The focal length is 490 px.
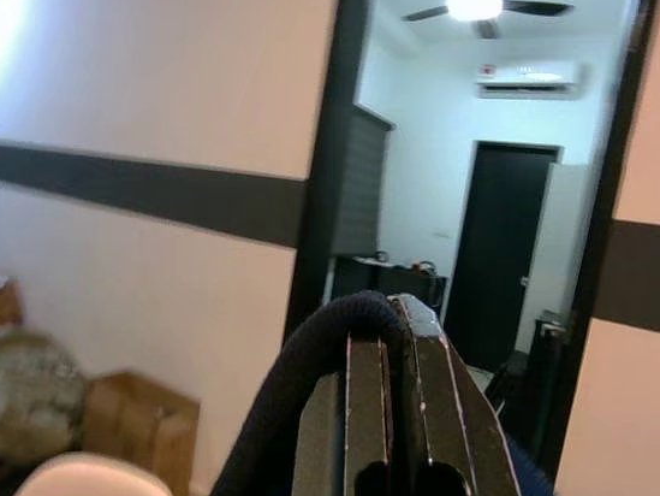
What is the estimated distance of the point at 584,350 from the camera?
996mm

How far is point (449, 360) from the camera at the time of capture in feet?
0.248

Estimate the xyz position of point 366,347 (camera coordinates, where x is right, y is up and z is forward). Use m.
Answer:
(0.006, -0.017, 0.082)

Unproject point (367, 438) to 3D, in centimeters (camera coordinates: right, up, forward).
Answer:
(0.5, -2.6, 6.6)

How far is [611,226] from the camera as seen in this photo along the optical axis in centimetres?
97.1

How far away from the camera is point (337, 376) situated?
0.275ft

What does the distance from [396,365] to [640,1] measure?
1.164 meters

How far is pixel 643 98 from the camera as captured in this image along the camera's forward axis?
93.4 centimetres

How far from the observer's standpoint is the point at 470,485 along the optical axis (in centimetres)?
5.9

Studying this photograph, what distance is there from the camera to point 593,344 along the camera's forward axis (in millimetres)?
993

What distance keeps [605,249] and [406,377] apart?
105.6 cm

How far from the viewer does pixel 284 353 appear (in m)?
0.094

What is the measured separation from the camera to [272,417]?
0.088 metres

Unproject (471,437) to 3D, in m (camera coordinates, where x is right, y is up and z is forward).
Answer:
(0.019, -0.026, 0.065)
